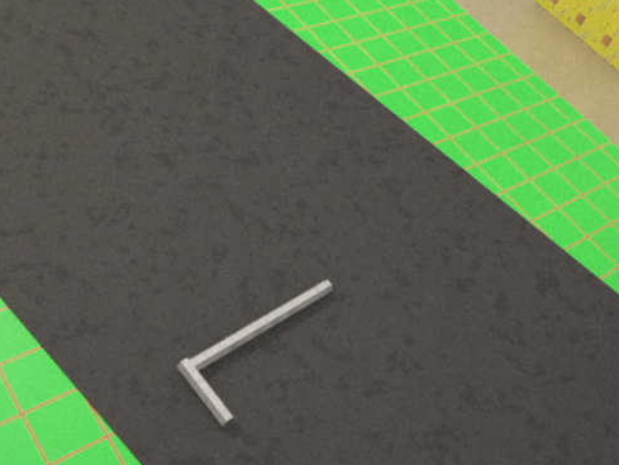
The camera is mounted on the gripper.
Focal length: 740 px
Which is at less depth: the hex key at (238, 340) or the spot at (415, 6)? the hex key at (238, 340)
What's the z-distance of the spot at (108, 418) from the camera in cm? approximately 27.5 centimeters
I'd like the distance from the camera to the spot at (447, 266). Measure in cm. approximately 36.7 centimeters
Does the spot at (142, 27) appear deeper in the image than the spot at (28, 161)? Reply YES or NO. YES
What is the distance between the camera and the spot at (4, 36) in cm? approximately 39.3 centimeters
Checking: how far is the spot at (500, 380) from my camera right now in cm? approximately 33.1 centimeters
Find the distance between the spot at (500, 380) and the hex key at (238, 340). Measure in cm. approximately 12.0 centimeters
